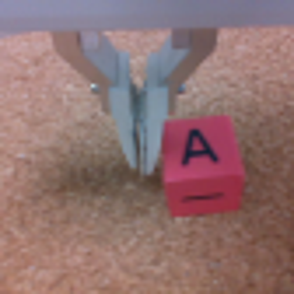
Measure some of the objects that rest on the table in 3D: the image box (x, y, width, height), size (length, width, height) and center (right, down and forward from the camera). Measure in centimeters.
red cube: [161, 116, 84, 101]; [3.5, 3.5, 3.6]; [2.6, 1.0, 18.1] cm

